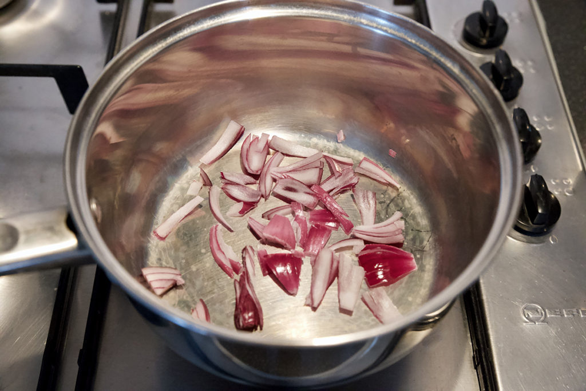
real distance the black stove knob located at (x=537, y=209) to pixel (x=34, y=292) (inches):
13.5
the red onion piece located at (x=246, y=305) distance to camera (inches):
17.8
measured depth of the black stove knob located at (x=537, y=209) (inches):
17.7
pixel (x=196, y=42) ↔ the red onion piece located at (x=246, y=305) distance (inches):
7.6
